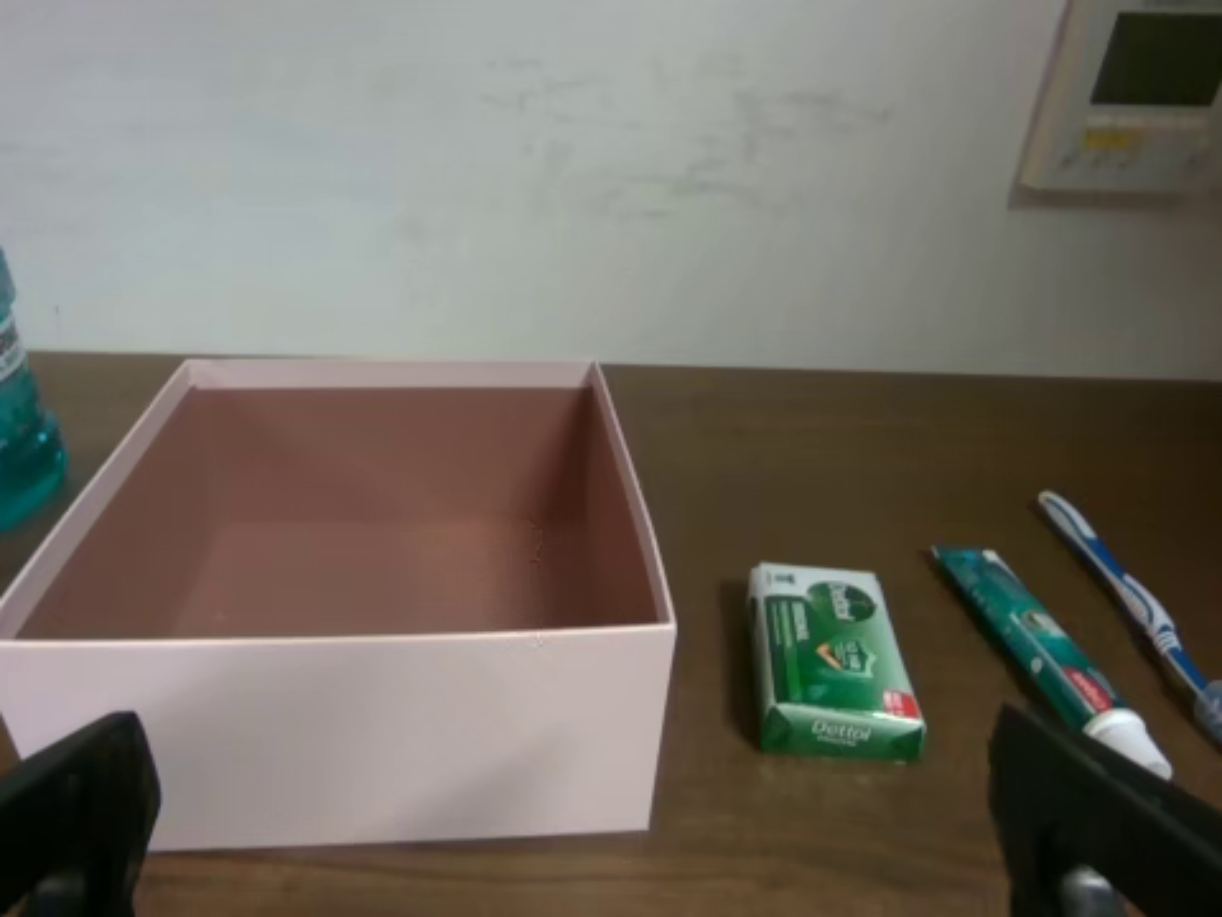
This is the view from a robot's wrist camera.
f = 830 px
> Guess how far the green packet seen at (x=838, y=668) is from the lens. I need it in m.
0.31 meters
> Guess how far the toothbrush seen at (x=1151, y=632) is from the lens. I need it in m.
0.36 meters
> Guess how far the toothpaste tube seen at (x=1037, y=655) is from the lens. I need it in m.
0.34 meters
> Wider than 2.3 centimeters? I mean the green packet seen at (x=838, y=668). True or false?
true
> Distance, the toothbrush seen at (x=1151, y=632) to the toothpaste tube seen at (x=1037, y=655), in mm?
72 millimeters
